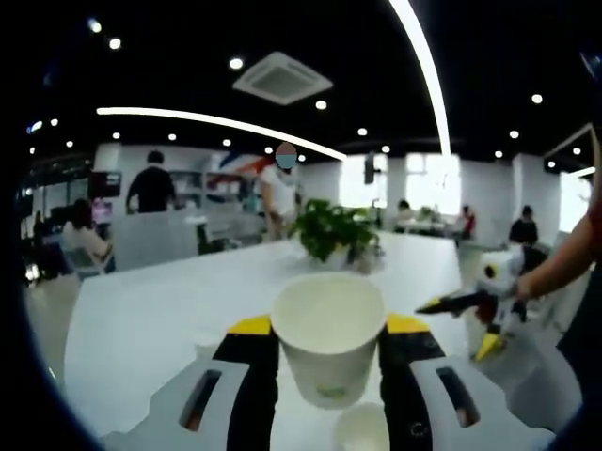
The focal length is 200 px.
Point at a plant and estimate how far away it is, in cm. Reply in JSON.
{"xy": [324, 225], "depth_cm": 75.8}
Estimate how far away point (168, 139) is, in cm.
365.3
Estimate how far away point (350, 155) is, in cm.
598.1
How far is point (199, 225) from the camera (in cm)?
225.3
